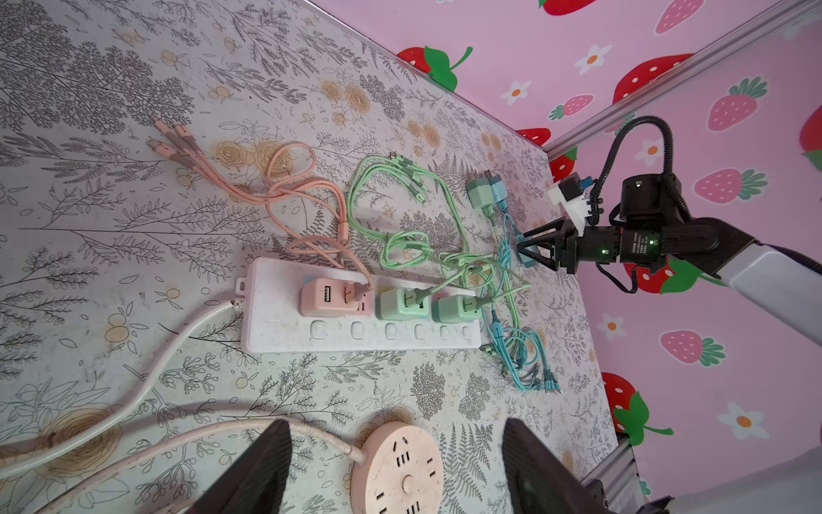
Question: For someone facing the lens head-on, which arm, right or left, could reach the power strip located at column 278, row 329 without crossing their body?
Answer: right

Question: To bring the power strip located at column 278, row 329 and the gripper together by moving only the gripper, which way should it go in the camera view: left or right?
Answer: left

